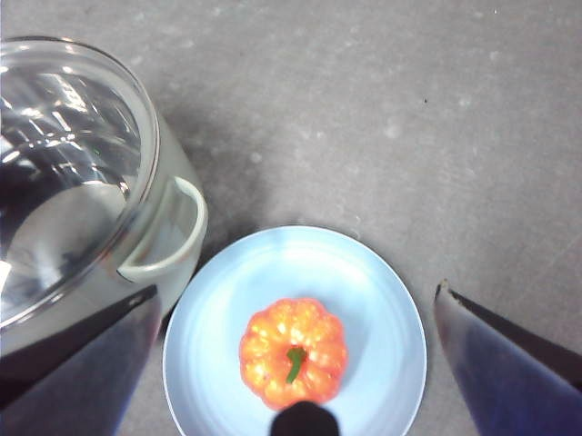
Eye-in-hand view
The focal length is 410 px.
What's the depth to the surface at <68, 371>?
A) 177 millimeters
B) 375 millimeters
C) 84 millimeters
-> C
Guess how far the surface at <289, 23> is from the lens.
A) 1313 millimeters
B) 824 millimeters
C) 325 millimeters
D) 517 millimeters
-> D
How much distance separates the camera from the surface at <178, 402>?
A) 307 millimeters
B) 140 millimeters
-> A
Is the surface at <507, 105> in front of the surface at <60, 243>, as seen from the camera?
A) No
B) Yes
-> A
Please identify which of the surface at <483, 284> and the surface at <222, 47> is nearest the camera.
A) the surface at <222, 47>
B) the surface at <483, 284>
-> B
